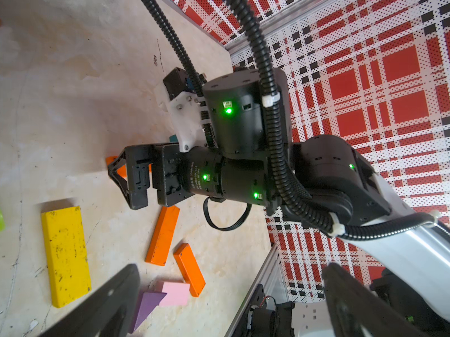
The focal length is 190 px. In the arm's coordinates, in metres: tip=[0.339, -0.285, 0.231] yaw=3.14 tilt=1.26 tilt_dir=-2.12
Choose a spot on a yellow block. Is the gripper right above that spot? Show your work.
Yellow block: pixel (62, 221)
Spot straight below the gripper: (62, 273)
Offset right in the picture: about -0.017 m
Offset up in the picture: about 0.045 m
Picture right, in the arm's axes = (cos(yaw), sin(yaw)) = (cos(3.14), sin(3.14)) = (-1.000, 0.002)
Picture up, in the arm's axes = (-sin(yaw), cos(yaw)) = (-0.002, -1.000)
Move = offset right * picture right + offset up * picture up = -0.017 * (-1.000, 0.002) + 0.045 * (-0.002, -1.000) = (0.017, -0.045) m
New position = tip + move = (0.339, -0.285) + (0.017, -0.045) = (0.356, -0.330) m
Length of the move = sqrt(0.017^2 + (-0.045)^2) = 0.048 m
Lined up (within 0.02 m)? 0.048 >= 0.02, so no
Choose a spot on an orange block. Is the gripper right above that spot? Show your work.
Orange block: pixel (183, 255)
Spot straight below the gripper: (62, 273)
Offset right in the picture: about 0.168 m
Offset up in the picture: about 0.024 m
Picture right, in the arm's axes = (cos(yaw), sin(yaw)) = (cos(3.14), sin(3.14)) = (-1.000, 0.002)
Picture up, in the arm's axes = (-sin(yaw), cos(yaw)) = (-0.002, -1.000)
Move = offset right * picture right + offset up * picture up = 0.168 * (-1.000, 0.002) + 0.024 * (-0.002, -1.000) = (-0.168, -0.024) m
New position = tip + move = (0.339, -0.285) + (-0.168, -0.024) = (0.171, -0.309) m
Length of the move = sqrt((-0.168)^2 + (-0.024)^2) = 0.170 m
Lined up (within 0.02 m)? 0.170 >= 0.02, so no
